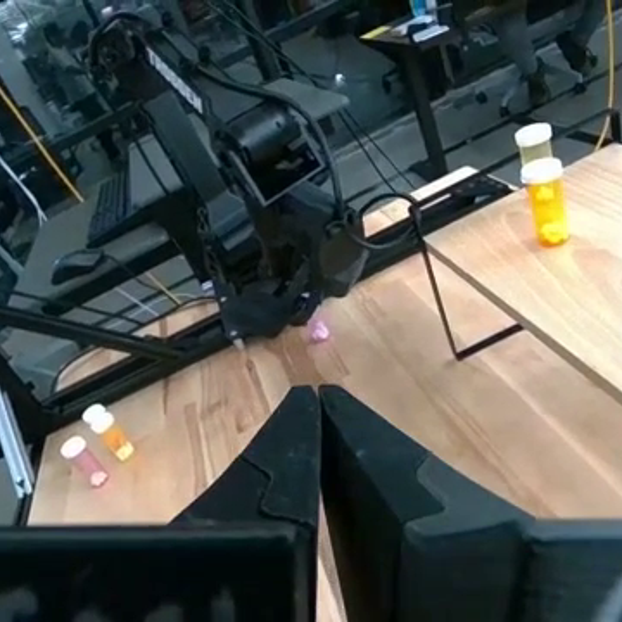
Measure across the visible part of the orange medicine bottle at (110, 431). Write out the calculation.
Real size ≈ 7.5 cm
Endpoints: (89, 408), (131, 455)
Size in pixels = √((131 - 89)² + (455 - 408)²) = 63 px
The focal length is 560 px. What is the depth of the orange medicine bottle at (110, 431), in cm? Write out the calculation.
Distance = focal length × real size / size in pixels = 560 × 7.5 / 63 = 66.7 cm
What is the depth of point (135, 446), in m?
0.686
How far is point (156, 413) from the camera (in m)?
0.728
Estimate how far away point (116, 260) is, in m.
1.089
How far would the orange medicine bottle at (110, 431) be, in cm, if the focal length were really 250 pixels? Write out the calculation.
Distance = focal length × real size / size in pixels = 250 × 7.5 / 63 = 29.8 cm
